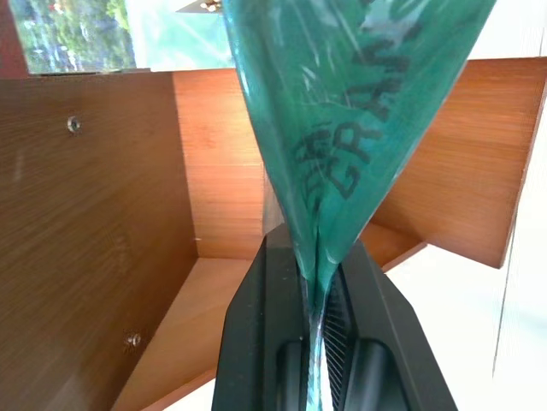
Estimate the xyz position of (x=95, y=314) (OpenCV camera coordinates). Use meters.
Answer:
(-0.100, 0.061, 0.189)

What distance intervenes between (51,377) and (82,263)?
5.5 cm

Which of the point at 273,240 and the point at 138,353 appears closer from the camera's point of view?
the point at 273,240

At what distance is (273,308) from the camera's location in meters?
0.063

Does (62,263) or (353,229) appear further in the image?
(62,263)

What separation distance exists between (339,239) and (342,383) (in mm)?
28

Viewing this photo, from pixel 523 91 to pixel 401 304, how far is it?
0.230 m

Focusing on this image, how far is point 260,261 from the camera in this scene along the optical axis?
0.073 m

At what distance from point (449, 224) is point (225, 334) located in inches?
11.04

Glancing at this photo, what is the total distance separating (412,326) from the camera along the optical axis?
64mm

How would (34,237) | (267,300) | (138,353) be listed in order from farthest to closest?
(138,353) > (34,237) > (267,300)

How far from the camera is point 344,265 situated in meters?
0.071

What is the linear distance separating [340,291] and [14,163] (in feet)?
0.480

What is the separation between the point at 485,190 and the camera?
0.259 m

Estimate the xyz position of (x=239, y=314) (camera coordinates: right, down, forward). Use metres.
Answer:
(-0.006, 0.020, 0.064)

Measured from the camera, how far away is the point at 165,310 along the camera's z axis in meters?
0.269

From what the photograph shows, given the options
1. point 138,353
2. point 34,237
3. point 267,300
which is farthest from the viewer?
point 138,353

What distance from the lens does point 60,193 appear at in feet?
0.542

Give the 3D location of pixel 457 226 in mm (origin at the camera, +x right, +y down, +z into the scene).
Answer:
(157, 17, 286)

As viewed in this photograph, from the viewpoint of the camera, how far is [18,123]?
141 mm

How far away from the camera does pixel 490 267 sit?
0.284 metres

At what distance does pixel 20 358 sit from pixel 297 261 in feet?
0.468
